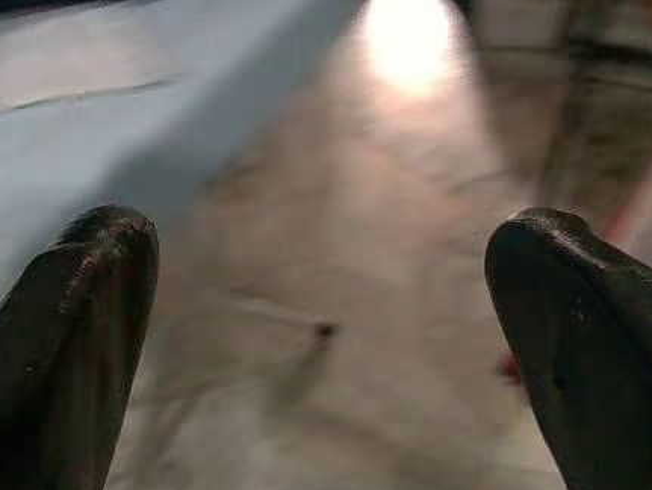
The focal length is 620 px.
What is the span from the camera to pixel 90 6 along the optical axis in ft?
0.70

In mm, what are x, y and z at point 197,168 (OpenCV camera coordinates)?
(-40, -24, 187)

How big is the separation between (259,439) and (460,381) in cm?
30.9

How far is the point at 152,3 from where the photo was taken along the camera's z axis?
219 mm

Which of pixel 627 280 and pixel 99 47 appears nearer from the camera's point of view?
pixel 627 280

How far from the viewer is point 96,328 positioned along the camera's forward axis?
7.0 centimetres

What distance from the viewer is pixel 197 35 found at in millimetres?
203

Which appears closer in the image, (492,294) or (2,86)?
(492,294)

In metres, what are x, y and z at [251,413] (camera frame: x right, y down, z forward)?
(-0.109, 0.244, 0.902)

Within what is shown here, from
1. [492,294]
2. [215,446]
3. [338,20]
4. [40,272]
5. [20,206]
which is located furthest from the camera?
[215,446]

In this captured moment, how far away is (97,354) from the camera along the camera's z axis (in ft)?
0.23

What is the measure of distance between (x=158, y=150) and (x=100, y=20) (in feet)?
0.24

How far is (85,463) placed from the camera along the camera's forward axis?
0.07 metres

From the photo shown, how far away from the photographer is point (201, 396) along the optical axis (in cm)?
91.6

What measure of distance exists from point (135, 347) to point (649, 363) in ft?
0.22

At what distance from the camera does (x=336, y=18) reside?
25.1 cm

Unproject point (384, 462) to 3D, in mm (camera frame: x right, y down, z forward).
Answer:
(80, 298, 871)

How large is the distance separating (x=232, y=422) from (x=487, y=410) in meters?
0.37

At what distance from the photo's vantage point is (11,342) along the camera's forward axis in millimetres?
61

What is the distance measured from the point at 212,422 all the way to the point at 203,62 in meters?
0.78

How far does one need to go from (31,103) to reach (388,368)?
82.9 centimetres

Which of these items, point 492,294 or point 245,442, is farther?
point 245,442

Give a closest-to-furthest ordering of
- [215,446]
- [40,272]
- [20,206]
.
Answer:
1. [40,272]
2. [20,206]
3. [215,446]
